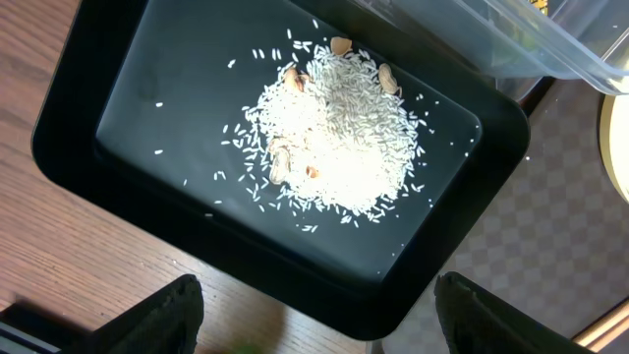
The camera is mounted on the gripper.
What forward advance puts the fingertips level with the black tray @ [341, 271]? 12.5 cm forward.
side-to-side offset of the black tray from fingertips Just about 2.0 cm to the right.
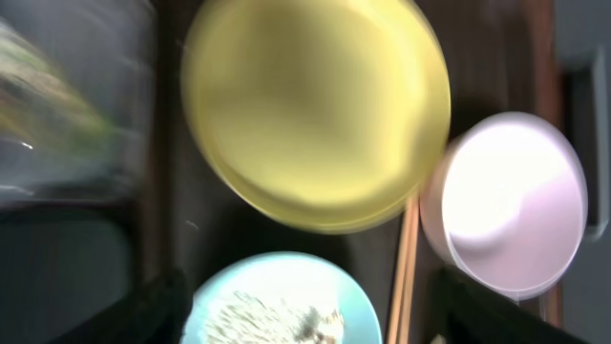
What forward advance puts the fingertips level with the yellow plate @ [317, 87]? 16.2 cm forward.
side-to-side offset of the yellow plate from fingertips Just about 0.7 cm to the right.
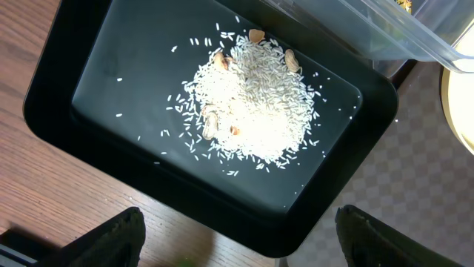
What forward advance puts the fingertips level with the black tray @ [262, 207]? 12.5 cm forward.
side-to-side offset of the black tray from fingertips Just about 2.6 cm to the right.
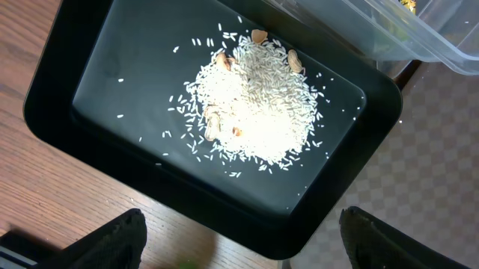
What forward advance puts the fingertips level with the black tray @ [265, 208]? 12.5 cm forward.
side-to-side offset of the black tray from fingertips Just about 2.6 cm to the right.
